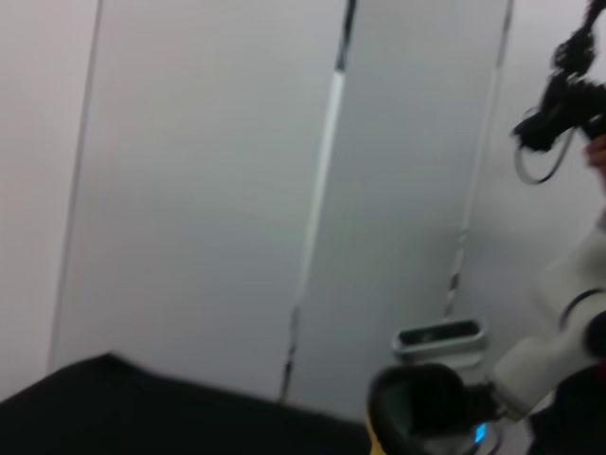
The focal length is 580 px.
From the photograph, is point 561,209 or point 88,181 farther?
point 561,209

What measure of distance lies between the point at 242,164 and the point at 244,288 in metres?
0.215

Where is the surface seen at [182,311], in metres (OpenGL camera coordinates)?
(-0.198, -0.141, -0.999)

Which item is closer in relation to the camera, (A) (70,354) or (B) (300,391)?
(A) (70,354)

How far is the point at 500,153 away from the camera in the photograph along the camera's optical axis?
1.529 metres

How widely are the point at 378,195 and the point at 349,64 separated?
1.193 ft

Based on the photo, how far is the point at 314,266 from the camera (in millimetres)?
1560

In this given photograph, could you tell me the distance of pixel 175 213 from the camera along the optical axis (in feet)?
3.242

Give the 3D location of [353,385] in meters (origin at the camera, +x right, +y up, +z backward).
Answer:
(0.154, -0.421, -1.568)

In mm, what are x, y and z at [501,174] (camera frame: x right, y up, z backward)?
(538, 145, -1527)

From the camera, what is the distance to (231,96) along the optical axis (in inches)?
38.52

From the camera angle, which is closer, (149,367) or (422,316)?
(149,367)

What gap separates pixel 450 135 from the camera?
5.077ft

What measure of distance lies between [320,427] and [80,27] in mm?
736

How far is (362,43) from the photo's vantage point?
1.571m

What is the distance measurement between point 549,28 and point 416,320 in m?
0.834

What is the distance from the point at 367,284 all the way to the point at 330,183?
0.292 meters

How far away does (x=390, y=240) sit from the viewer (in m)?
1.554

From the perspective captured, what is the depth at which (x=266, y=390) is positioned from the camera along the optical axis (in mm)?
1017

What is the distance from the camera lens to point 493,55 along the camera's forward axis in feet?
5.035

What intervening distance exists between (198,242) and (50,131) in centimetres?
28.8
